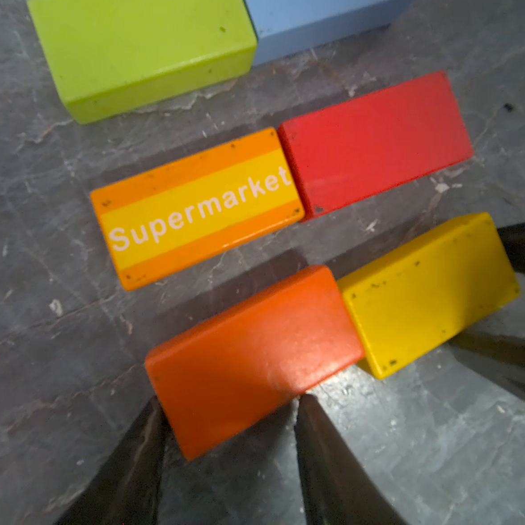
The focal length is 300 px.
Query: How far is the plain orange block at pixel (x=254, y=360) from me, looking through this camera in cm? No need to be exact. Don't use digits.
Result: Nine centimetres
Query: What does the red block at pixel (x=375, y=141) measure across in cm? No need to be exact. Don't use digits.
Result: Three centimetres
Query: Estimate the distance from the camera to the dark-specked yellow block at pixel (x=432, y=291). Give it in cm. No need to be exact. Don't use digits.
Result: Ten centimetres
